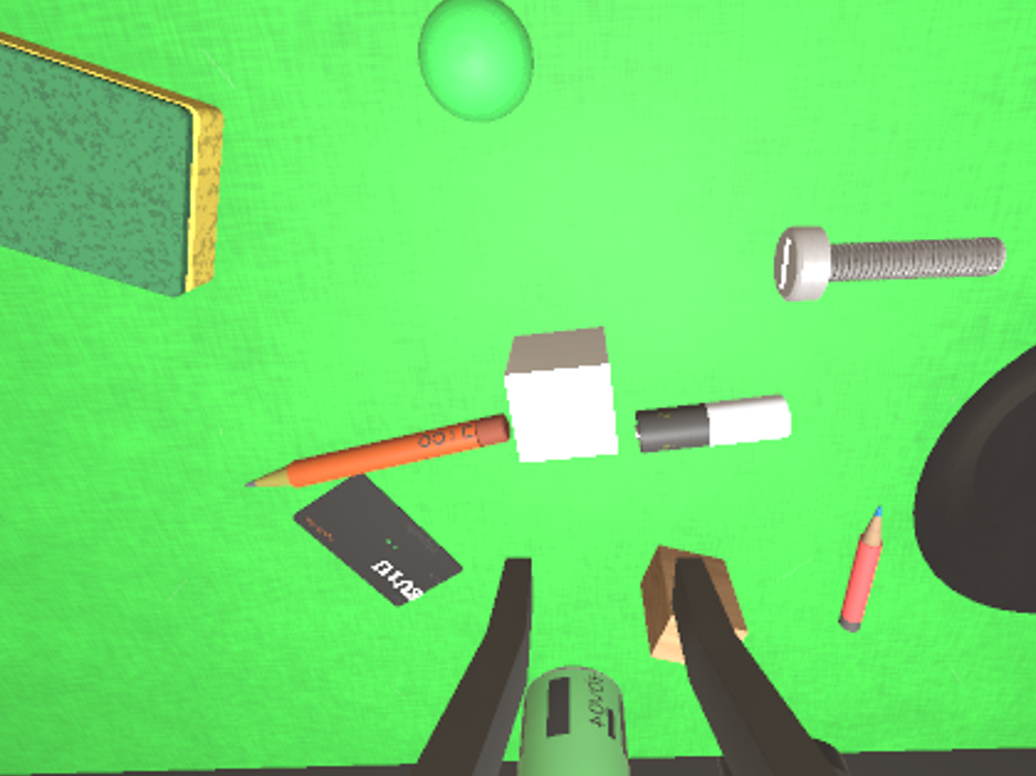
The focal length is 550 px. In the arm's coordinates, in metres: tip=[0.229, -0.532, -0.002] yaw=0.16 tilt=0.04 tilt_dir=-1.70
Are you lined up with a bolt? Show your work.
Bolt: at (814, 258)
Going straight down, the gripper lands at: (592, 405)
Offset right in the image ≈ 0.085 m
Offset up in the image ≈ 0.058 m
Image right, in the arm's axes = (cos(yaw), sin(yaw)) = (cos(0.16), sin(0.16)) = (0.987, 0.159)
Image up, in the arm's axes = (-sin(yaw), cos(yaw)) = (-0.159, 0.987)
Move = offset right × image right + offset up × image up = 0.085 × (0.987, 0.159) + 0.058 × (-0.159, 0.987) = (0.075, 0.071) m
New position = tip + move = (0.229, -0.532) + (0.075, 0.071) = (0.304, -0.461) m
Length of the move = √(0.075² + 0.071²) = 0.103 m
Lined up (within 0.02 m)? 0.103 ≥ 0.02, so no
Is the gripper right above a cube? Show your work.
Cube: at (562, 394)
Going straight down, the gripper lands at: (592, 405)
Offset right in the image ≈ -0.012 m
Offset up in the image ≈ 0.005 m
Image right, in the arm's axes = (cos(yaw), sin(yaw)) = (cos(0.16), sin(0.16)) = (0.987, 0.159)
Image up, in the arm's axes = (-sin(yaw), cos(yaw)) = (-0.159, 0.987)
Move = offset right × image right + offset up × image up = -0.012 × (0.987, 0.159) + 0.005 × (-0.159, 0.987) = (-0.013, 0.003) m
New position = tip + move = (0.229, -0.532) + (-0.013, 0.003) = (0.216, -0.529) m
Length of the move = √((-0.013)² + 0.003²) = 0.013 m
Lined up (within 0.02 m)? 0.013 < 0.02, so yes
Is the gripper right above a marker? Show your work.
Marker: at (389, 453)
Going straight down, the gripper lands at: (592, 405)
Offset right in the image ≈ -0.098 m
Offset up in the image ≈ -0.044 m
Image right, in the arm's axes = (cos(yaw), sin(yaw)) = (cos(0.16), sin(0.16)) = (0.987, 0.159)
Image up, in the arm's axes = (-sin(yaw), cos(yaw)) = (-0.159, 0.987)
Move = offset right × image right + offset up × image up = -0.098 × (0.987, 0.159) + (-0.044) × (-0.159, 0.987) = (-0.090, -0.059) m
New position = tip + move = (0.229, -0.532) + (-0.090, -0.059) = (0.139, -0.591) m
Length of the move = √((-0.090)² + (-0.059)²) = 0.108 m
Lined up (within 0.02 m)? 0.108 ≥ 0.02, so no
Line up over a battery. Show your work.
Battery: at (713, 423)
Going straight down, the gripper lands at: (592, 405)
Offset right in the image ≈ 0.057 m
Offset up in the image ≈ -0.022 m
Image right, in the arm's axes = (cos(yaw), sin(yaw)) = (cos(0.16), sin(0.16)) = (0.987, 0.159)
Image up, in the arm's axes = (-sin(yaw), cos(yaw)) = (-0.159, 0.987)
Move = offset right × image right + offset up × image up = 0.057 × (0.987, 0.159) + (-0.022) × (-0.159, 0.987) = (0.060, -0.013) m
New position = tip + move = (0.229, -0.532) + (0.060, -0.013) = (0.289, -0.545) m
Length of the move = √(0.060² + (-0.013)²) = 0.061 m
Lined up before the move (within 0.02 m)? 0.061 ≥ 0.02, so no
